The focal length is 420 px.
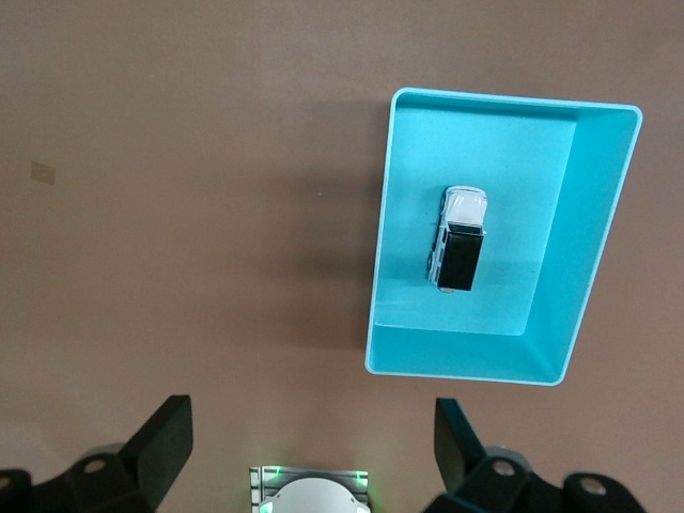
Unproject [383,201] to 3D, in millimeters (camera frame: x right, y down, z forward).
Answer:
(39, -58, 424)

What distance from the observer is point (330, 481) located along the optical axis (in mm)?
671

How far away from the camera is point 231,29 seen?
459 mm

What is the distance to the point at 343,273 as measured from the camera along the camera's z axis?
0.559m

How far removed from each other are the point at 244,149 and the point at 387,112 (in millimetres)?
178

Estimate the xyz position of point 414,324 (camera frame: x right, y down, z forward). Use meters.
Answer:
(0.098, 0.093, 0.585)

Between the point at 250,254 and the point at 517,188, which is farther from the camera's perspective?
the point at 250,254

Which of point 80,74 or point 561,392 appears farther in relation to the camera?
point 561,392

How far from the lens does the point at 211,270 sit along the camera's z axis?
0.561m

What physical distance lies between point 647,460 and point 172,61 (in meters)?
0.903

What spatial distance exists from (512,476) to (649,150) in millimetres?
543

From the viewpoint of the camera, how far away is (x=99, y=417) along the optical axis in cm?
65.5

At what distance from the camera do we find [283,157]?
19.94 inches

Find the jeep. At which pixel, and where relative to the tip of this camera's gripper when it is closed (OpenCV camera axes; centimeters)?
(459, 238), offset (14.3, -8.2, 31.4)

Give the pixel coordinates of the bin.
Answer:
(600, 234)

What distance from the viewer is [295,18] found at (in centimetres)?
45.4

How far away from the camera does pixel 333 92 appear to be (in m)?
0.480

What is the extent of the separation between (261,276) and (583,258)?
1.293ft
